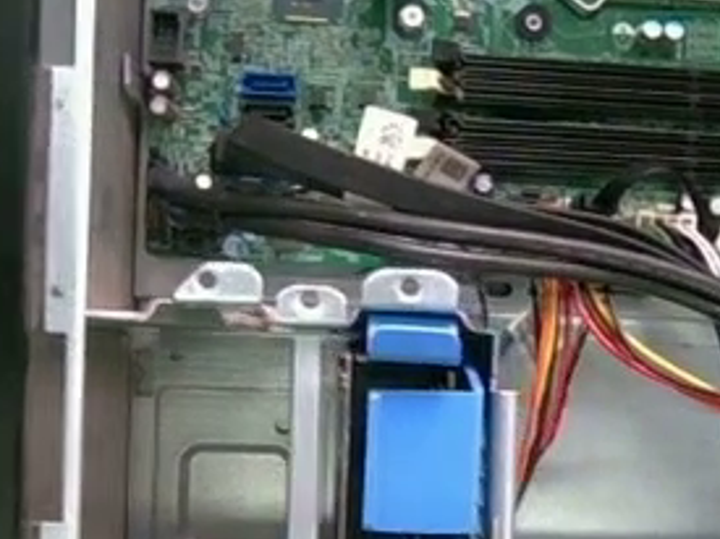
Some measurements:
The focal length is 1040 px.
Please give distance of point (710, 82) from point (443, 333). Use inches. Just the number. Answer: 7.4
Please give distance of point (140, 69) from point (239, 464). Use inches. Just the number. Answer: 5.0
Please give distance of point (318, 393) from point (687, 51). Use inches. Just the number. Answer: 8.1
